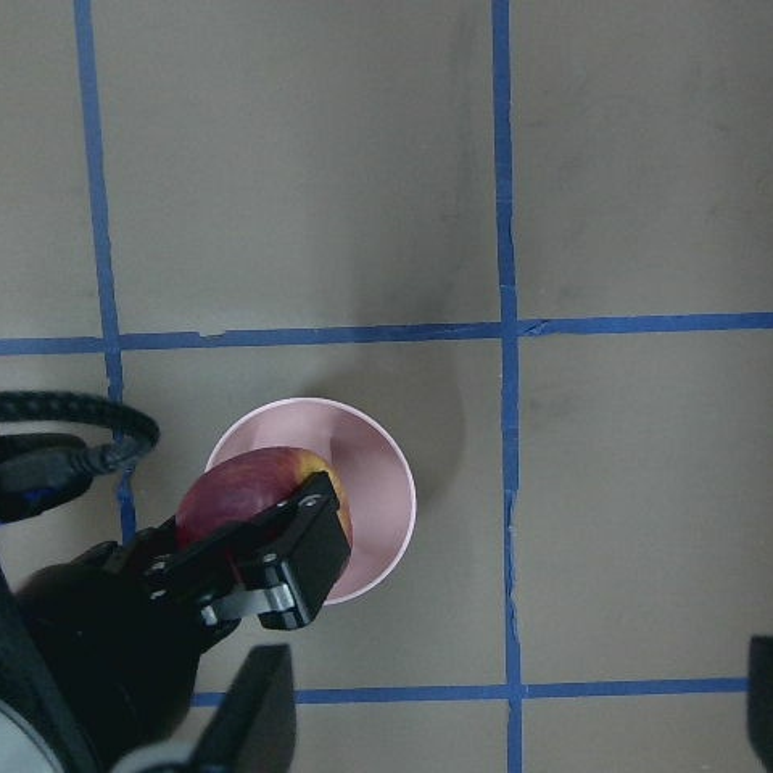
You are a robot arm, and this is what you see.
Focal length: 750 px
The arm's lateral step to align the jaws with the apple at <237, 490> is 11 centimetres to the left.
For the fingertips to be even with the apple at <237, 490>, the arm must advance 16 centimetres.
